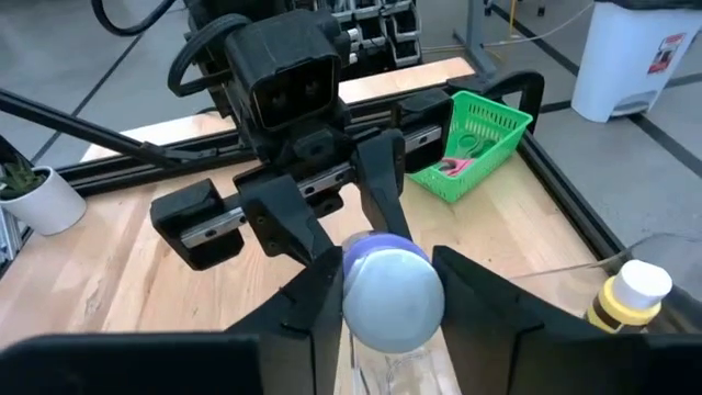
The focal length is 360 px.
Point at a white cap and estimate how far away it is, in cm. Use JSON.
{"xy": [642, 284], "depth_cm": 22.7}
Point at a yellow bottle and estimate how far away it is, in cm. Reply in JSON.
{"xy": [625, 307], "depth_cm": 24.1}
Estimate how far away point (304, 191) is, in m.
0.211
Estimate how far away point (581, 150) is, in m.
1.580
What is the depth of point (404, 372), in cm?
31.2
